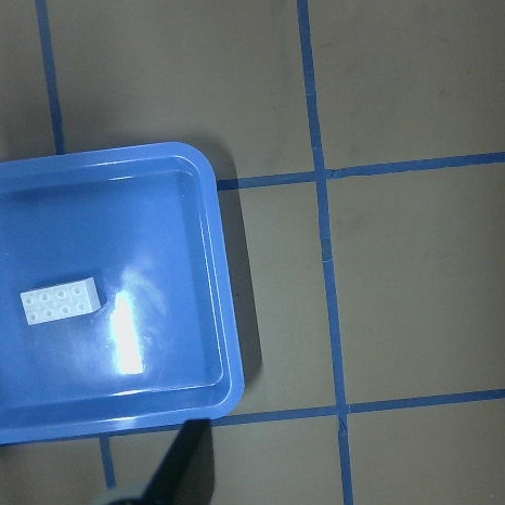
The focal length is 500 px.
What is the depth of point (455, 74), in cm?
48.3
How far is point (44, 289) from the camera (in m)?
0.479
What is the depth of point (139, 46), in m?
0.476
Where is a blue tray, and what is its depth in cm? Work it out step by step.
Position in the image: (126, 218)
Endpoints: (80, 152), (111, 430)
Apparent size = √((111 - 80)² + (430 - 152)²) = 280 px
Physical size ≈ 26.4 cm
Depth = focal length × physical size / apparent size = 500 × 26.4 / 280 = 47.1 cm
